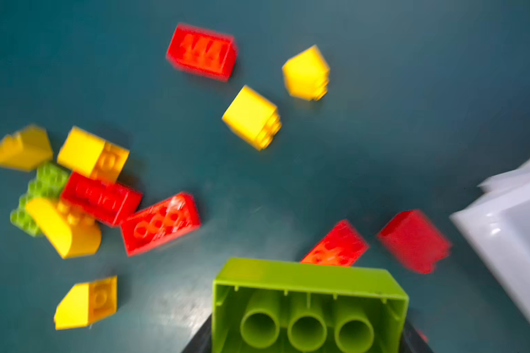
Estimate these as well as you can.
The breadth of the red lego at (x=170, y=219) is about 3.5 centimeters.
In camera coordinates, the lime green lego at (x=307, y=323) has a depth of 9.1 centimeters.
